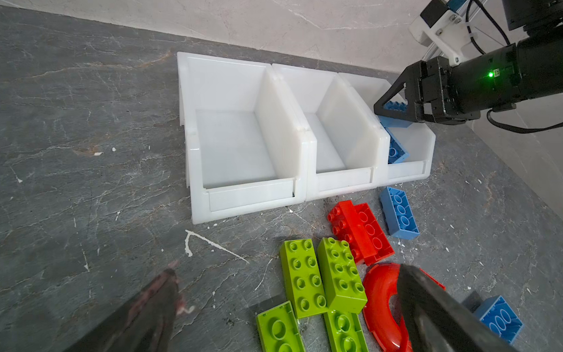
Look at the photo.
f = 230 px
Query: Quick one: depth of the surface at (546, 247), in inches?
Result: Around 15.9 inches
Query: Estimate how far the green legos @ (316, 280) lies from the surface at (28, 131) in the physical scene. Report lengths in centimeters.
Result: Around 32.6 centimeters
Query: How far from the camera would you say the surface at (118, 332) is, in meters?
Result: Around 0.074 meters
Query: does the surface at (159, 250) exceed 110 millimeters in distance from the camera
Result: Yep
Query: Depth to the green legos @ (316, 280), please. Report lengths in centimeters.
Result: Around 22.5 centimeters
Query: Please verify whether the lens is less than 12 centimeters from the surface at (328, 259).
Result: Nope
